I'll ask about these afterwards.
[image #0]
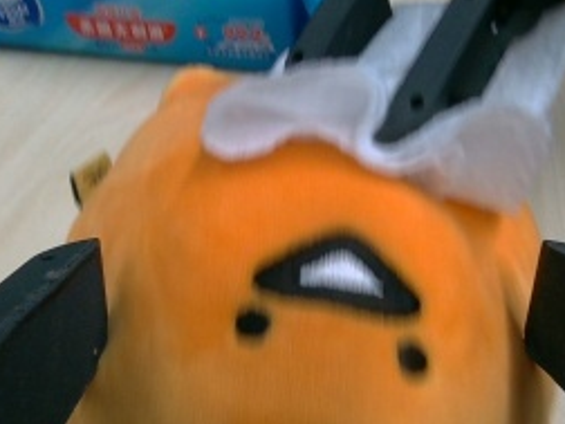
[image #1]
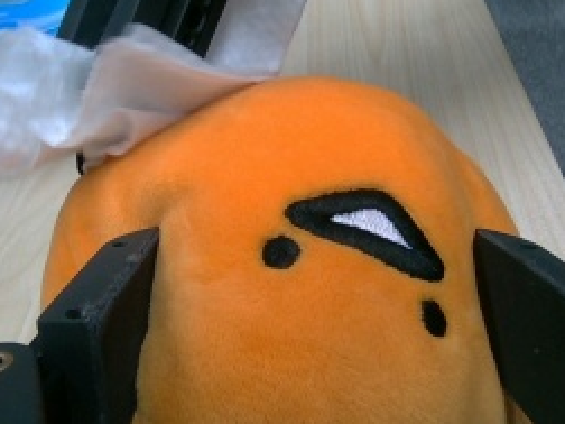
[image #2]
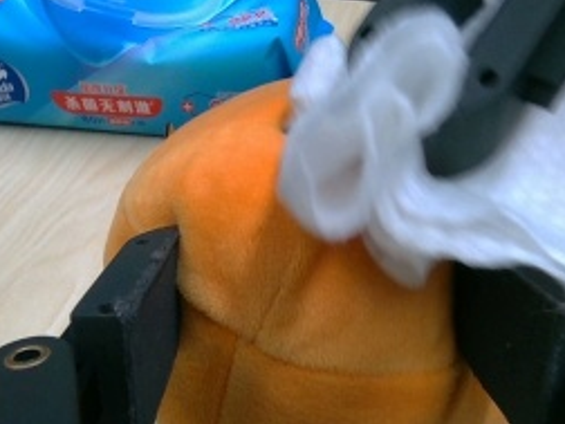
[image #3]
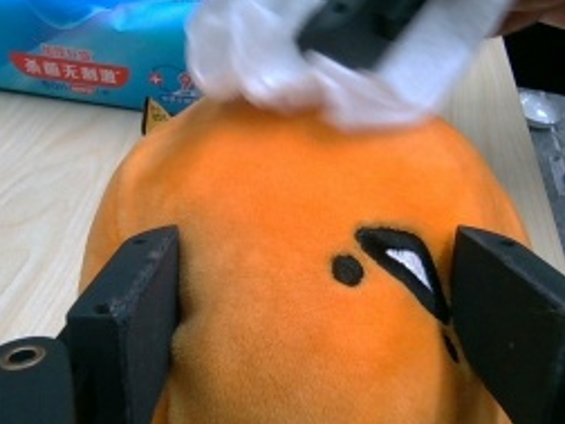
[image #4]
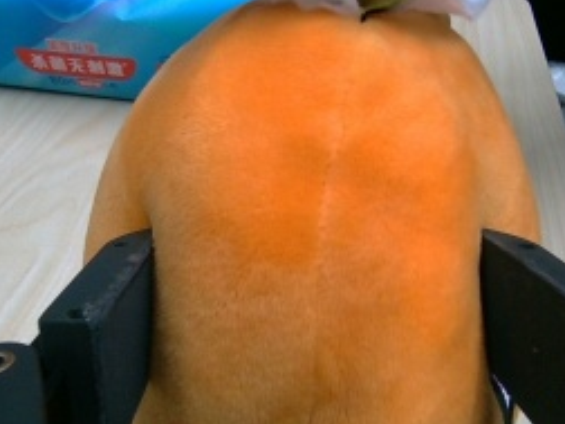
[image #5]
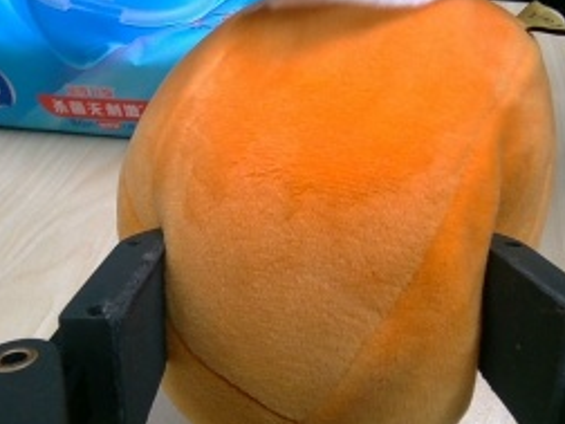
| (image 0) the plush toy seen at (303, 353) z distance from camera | 8.0 cm |
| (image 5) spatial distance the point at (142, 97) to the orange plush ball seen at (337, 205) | 19.0 cm |
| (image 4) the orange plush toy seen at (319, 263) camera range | 6.8 cm |
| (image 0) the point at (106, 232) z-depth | 10.5 cm |
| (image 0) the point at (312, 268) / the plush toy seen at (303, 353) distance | 1.5 cm |
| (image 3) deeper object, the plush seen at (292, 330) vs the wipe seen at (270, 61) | The wipe |
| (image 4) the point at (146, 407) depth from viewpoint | 7.6 cm |
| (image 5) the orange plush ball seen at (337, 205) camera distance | 7.4 cm |
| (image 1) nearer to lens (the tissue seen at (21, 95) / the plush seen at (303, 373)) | The plush |
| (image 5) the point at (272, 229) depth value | 7.3 cm |
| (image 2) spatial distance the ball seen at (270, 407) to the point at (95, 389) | 3.0 cm |
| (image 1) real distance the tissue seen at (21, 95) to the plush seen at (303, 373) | 7.8 cm |
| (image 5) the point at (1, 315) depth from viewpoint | 18.9 cm |
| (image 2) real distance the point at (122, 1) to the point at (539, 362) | 26.7 cm |
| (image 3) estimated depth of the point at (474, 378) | 8.8 cm |
